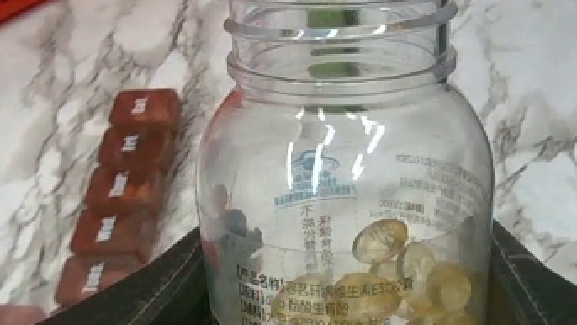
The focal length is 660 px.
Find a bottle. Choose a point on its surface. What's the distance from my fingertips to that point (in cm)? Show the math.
Where the fingertips would meet: pixel (356, 234), depth ≈ 14.9 cm
Bottle: pixel (344, 167), depth ≈ 9.1 cm
Forward = object depth − fingertip depth = 9.1 − 14.9 = -5.8 cm
Right of the fingertips ≈ 0.1 cm
Down from the fingertips ≈ -1.6 cm
Distance = √(forward² + right² + down²) = √((-5.8)² + 0.1² + (-1.6)²) = 6.0 cm
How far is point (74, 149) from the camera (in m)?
0.415
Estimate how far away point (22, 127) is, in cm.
42.8
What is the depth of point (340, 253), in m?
0.094
